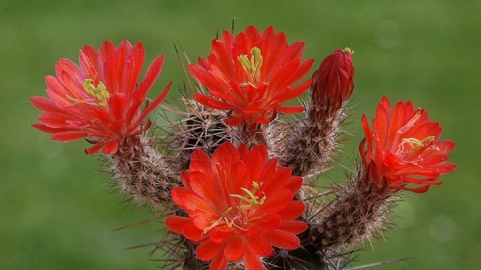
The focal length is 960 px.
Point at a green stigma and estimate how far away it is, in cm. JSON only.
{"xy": [250, 196], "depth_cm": 38.1}
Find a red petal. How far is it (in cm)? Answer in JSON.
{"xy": [212, 102], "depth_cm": 38.6}
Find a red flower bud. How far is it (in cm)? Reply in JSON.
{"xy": [333, 79], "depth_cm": 42.2}
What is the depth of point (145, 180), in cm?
43.3
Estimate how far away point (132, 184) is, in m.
0.43
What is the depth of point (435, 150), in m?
0.42
